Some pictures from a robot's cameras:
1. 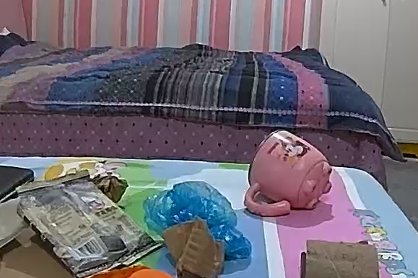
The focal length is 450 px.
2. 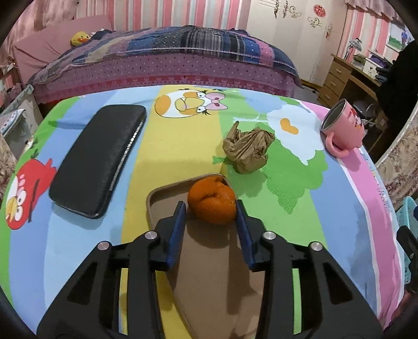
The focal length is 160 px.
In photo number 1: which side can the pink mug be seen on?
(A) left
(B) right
B
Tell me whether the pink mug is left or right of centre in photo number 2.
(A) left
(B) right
B
